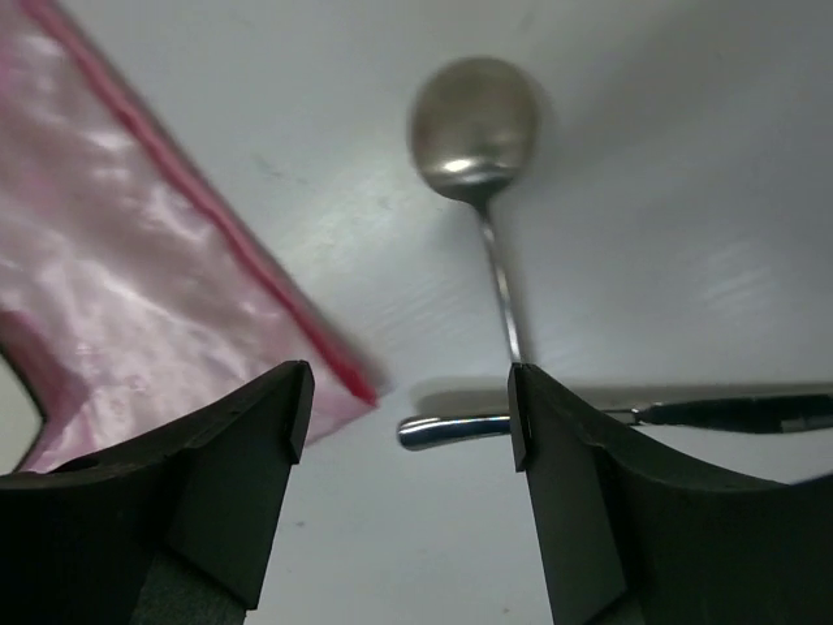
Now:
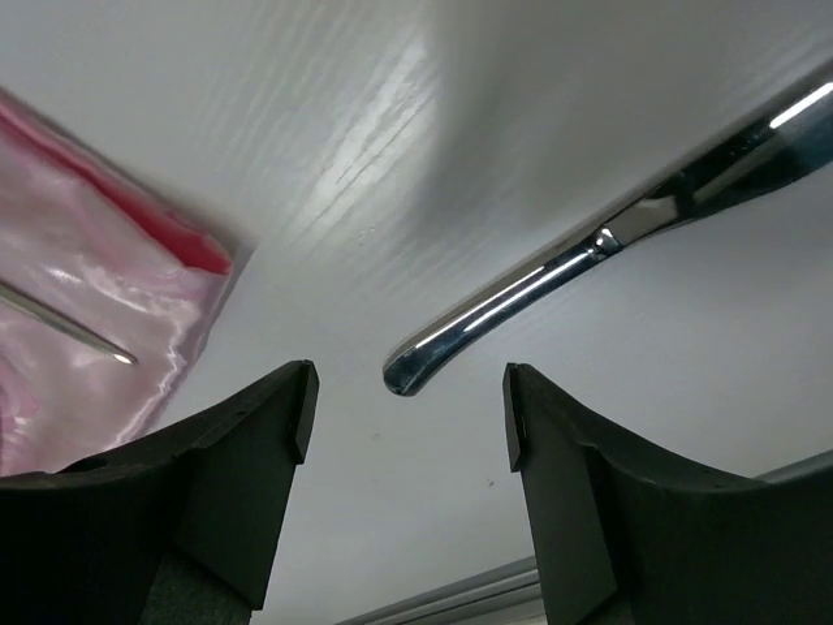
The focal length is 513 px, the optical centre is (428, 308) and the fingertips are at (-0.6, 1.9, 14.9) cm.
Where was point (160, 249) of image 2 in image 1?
[331, 375]
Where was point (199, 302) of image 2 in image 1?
[337, 420]
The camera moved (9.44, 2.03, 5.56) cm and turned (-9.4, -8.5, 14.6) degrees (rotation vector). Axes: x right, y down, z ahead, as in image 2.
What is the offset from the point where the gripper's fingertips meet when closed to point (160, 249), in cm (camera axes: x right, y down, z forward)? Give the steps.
Same point in image 1: (331, 375)
Lens distortion: small
Without the rotation = (331, 375) rotated by (9.4, 8.5, -14.6) degrees = (417, 303)
Disparity in x = 417 - 160 = 257 px
Pixels from centre = 417 - 428 = -11 px
Depth = (focal length * move right - pixels from centre * move ahead) / disparity = (513 * 9.44 - (-11) * 5.56) / 257 = (4842.72 - (-61.16)) / 257 = 4903.88 / 257 = 19.1 cm
Right of the camera = (x - centre x) * depth / focal length = (160 - 428) * 19.1 / 513 = -10.0 cm
Down from the camera = (y - centre y) * depth / focal length = (249 - 308) * 19.1 / 513 = -2.2 cm
Offset = (right, down, depth) - fingertips = (-10.0, -2.2, 19.1) - (-0.6, 1.9, 14.9) = (-9.4, -4.1, 4.2) cm
Between the fingers? no
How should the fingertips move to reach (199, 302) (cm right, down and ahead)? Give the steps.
Same point in image 1: (337, 420)
Lens distortion: small
Without the rotation = (337, 420) rotated by (9.4, 8.5, -14.6) degrees = (434, 343)
Disparity in x = 434 - 199 = 235 px
Pixels from centre = 434 - 428 = 6 px
Depth = (focal length * move right - pixels from centre * move ahead) / disparity = (513 * 9.44 - 6 * 5.56) / 235 = (4842.72 - 33.36) / 235 = 4809.36 / 235 = 20.5 cm
Right of the camera = (x - centre x) * depth / focal length = (199 - 428) * 20.5 / 513 = -9.2 cm
Down from the camera = (y - centre y) * depth / focal length = (302 - 308) * 20.5 / 513 = -0.2 cm
Offset = (right, down, depth) - fingertips = (-9.2, -0.2, 20.5) - (-0.6, 1.9, 14.9) = (-8.6, -2.1, 5.6) cm
Between the fingers? no
